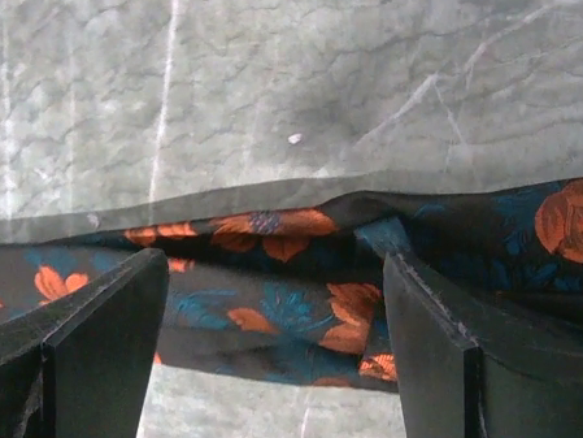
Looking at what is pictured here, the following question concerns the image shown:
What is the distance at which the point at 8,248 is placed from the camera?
0.24 meters

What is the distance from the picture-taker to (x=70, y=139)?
8.41 inches

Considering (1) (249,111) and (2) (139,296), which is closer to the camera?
(2) (139,296)

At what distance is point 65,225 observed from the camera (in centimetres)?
23.3

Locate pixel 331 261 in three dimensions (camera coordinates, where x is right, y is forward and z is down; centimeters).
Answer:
(1.2, 16.8, 1.3)

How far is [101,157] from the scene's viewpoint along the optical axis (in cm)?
21.0

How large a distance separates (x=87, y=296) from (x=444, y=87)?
0.10m

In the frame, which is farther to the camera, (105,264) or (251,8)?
(105,264)

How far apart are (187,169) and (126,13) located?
55 mm

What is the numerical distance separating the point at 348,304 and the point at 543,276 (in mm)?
53

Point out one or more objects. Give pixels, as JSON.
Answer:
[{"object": "tie", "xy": [307, 274]}]

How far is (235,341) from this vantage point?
0.623 ft

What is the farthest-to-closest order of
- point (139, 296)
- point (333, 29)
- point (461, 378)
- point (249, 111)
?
point (249, 111)
point (333, 29)
point (139, 296)
point (461, 378)

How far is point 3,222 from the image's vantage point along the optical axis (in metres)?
0.25

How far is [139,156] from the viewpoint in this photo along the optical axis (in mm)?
202

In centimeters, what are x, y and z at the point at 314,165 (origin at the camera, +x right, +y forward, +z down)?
(0.7, 17.3, -1.6)

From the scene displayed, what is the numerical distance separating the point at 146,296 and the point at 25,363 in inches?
2.22

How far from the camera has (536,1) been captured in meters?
0.13
